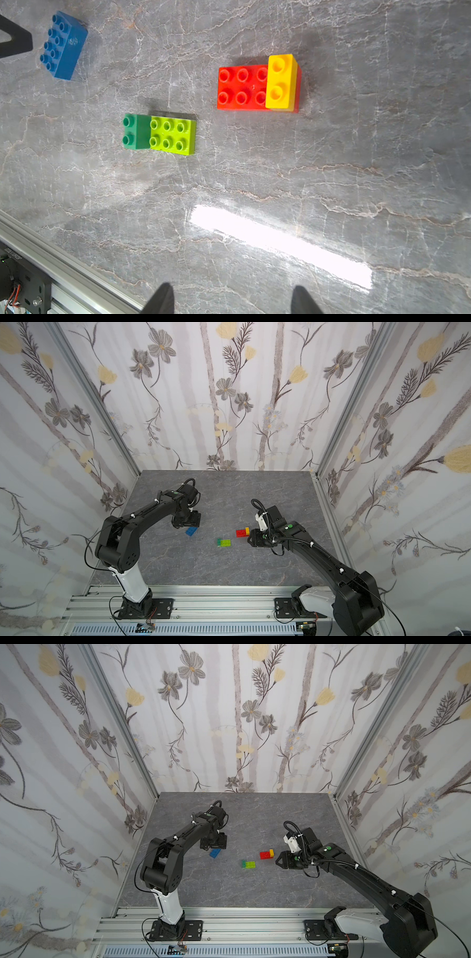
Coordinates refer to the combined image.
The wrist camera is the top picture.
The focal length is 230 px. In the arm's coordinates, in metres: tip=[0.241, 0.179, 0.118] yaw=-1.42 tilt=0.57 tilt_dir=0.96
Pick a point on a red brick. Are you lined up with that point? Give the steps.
Red brick: at (241, 86)
Spot straight below the gripper: (287, 220)
Error right in the image ≈ -0.034 m
Error up in the image ≈ 0.101 m
Image right, in the arm's axes = (cos(yaw), sin(yaw)) = (cos(-1.42), sin(-1.42)) = (0.150, -0.989)
Image up, in the arm's axes = (-sin(yaw), cos(yaw)) = (0.989, 0.150)
Move = error right * image right + error up * image up = -0.034 * (0.150, -0.989) + 0.101 * (0.989, 0.150) = (0.095, 0.049) m
Goal = tip + move = (0.241, 0.179) + (0.095, 0.049) = (0.336, 0.228) m
Length of the move = sqrt(0.095^2 + 0.049^2) = 0.107 m
Lined up (within 0.02 m)? 0.107 >= 0.02, so no
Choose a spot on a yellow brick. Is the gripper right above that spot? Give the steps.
Yellow brick: at (279, 81)
Spot straight below the gripper: (287, 220)
Error right in the image ≈ 0.001 m
Error up in the image ≈ 0.097 m
Image right, in the arm's axes = (cos(yaw), sin(yaw)) = (cos(-1.42), sin(-1.42)) = (0.150, -0.989)
Image up, in the arm's axes = (-sin(yaw), cos(yaw)) = (0.989, 0.150)
Move = error right * image right + error up * image up = 0.001 * (0.150, -0.989) + 0.097 * (0.989, 0.150) = (0.096, 0.014) m
Goal = tip + move = (0.241, 0.179) + (0.096, 0.014) = (0.337, 0.193) m
Length of the move = sqrt(0.096^2 + 0.014^2) = 0.097 m
Lined up (within 0.02 m)? 0.097 >= 0.02, so no
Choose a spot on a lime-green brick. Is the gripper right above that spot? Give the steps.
Lime-green brick: at (172, 135)
Spot straight below the gripper: (287, 220)
Error right in the image ≈ -0.109 m
Error up in the image ≈ 0.067 m
Image right, in the arm's axes = (cos(yaw), sin(yaw)) = (cos(-1.42), sin(-1.42)) = (0.150, -0.989)
Image up, in the arm's axes = (-sin(yaw), cos(yaw)) = (0.989, 0.150)
Move = error right * image right + error up * image up = -0.109 * (0.150, -0.989) + 0.067 * (0.989, 0.150) = (0.050, 0.118) m
Goal = tip + move = (0.241, 0.179) + (0.050, 0.118) = (0.291, 0.297) m
Length of the move = sqrt(0.050^2 + 0.118^2) = 0.128 m
Lined up (within 0.02 m)? 0.128 >= 0.02, so no
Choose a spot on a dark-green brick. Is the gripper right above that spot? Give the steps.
Dark-green brick: at (136, 131)
Spot straight below the gripper: (287, 220)
Error right in the image ≈ -0.137 m
Error up in the image ≈ 0.069 m
Image right, in the arm's axes = (cos(yaw), sin(yaw)) = (cos(-1.42), sin(-1.42)) = (0.150, -0.989)
Image up, in the arm's axes = (-sin(yaw), cos(yaw)) = (0.989, 0.150)
Move = error right * image right + error up * image up = -0.137 * (0.150, -0.989) + 0.069 * (0.989, 0.150) = (0.048, 0.146) m
Goal = tip + move = (0.241, 0.179) + (0.048, 0.146) = (0.289, 0.325) m
Length of the move = sqrt(0.048^2 + 0.146^2) = 0.154 m
Lined up (within 0.02 m)? 0.154 >= 0.02, so no
